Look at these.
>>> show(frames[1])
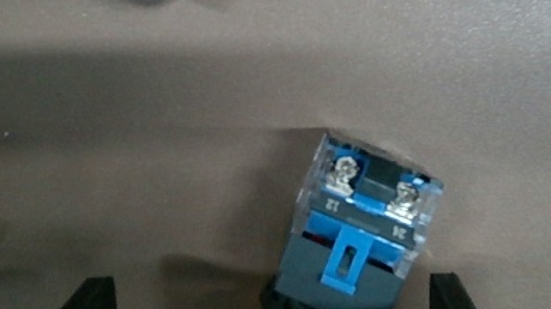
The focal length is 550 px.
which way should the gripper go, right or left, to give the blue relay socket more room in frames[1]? Left
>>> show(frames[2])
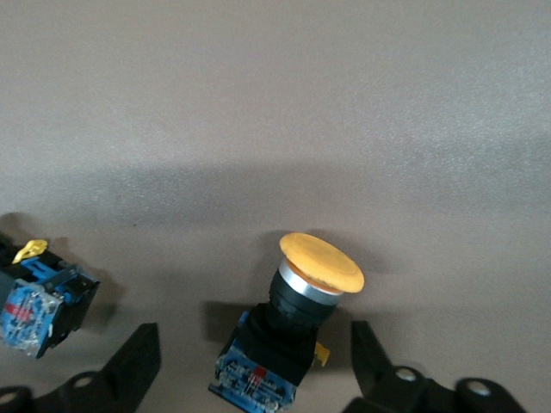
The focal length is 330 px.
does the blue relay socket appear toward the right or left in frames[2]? Left
